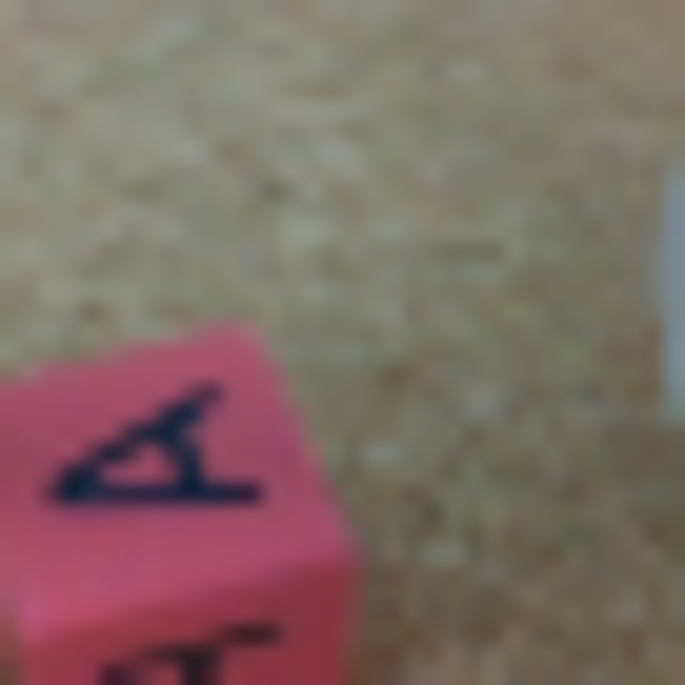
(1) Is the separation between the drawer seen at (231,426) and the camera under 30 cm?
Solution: I can't tell, because I don't see any drawer.
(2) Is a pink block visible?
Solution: Yes.
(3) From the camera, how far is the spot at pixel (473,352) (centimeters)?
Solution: 26.8 cm.
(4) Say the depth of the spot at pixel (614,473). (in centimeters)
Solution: 25.7 cm.
